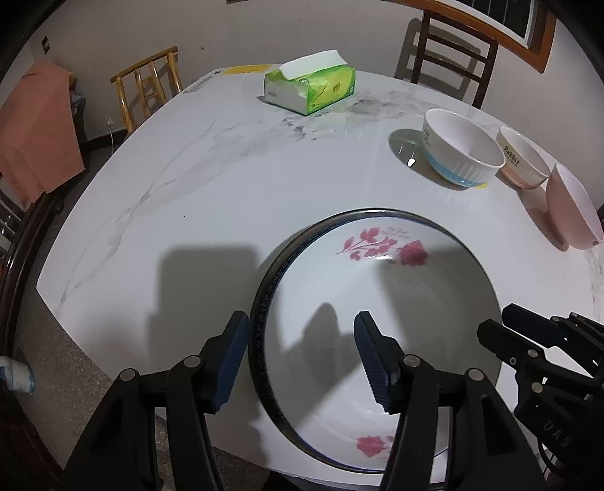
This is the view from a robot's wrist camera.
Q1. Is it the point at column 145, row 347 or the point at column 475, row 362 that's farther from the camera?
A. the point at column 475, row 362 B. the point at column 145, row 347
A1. B. the point at column 145, row 347

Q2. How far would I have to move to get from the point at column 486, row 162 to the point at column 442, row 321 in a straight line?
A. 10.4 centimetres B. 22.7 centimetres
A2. B. 22.7 centimetres

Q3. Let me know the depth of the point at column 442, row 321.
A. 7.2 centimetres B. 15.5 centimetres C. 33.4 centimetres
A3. B. 15.5 centimetres

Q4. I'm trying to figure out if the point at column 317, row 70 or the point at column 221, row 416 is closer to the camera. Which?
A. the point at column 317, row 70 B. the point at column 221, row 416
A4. B. the point at column 221, row 416

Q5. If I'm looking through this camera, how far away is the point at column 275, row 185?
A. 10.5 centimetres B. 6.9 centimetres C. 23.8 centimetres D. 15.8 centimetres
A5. C. 23.8 centimetres

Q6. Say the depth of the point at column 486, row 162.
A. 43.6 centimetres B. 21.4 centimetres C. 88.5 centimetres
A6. B. 21.4 centimetres

